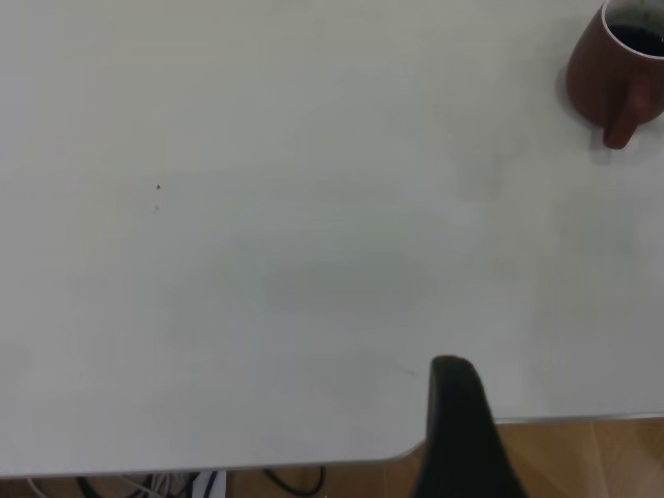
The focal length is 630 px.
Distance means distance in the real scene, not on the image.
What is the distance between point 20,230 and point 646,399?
1.674 feet

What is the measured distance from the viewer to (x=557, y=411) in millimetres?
464

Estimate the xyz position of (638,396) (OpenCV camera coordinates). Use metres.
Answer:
(0.218, 0.102, 0.467)

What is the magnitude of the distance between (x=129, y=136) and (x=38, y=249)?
127 mm

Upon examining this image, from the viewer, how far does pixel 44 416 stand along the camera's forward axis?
1.541 feet

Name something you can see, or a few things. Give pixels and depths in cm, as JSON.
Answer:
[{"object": "cup", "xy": [618, 73], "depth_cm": 50.9}, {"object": "wooden floor", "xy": [582, 457], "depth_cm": 150.5}]

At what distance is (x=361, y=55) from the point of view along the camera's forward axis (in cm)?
61.1

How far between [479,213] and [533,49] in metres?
0.19

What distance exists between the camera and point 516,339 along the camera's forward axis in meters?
0.49

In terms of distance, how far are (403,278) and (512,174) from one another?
138mm

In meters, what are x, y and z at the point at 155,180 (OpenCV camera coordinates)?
(-0.160, -0.067, 0.555)

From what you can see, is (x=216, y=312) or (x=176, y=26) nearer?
(x=216, y=312)

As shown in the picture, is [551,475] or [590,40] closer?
[590,40]

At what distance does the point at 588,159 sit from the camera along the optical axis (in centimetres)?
55.6

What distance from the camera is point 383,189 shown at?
54.7 cm

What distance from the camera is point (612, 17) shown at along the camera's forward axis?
0.53 metres

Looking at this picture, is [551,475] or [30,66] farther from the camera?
[551,475]

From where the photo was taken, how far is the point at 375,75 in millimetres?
601
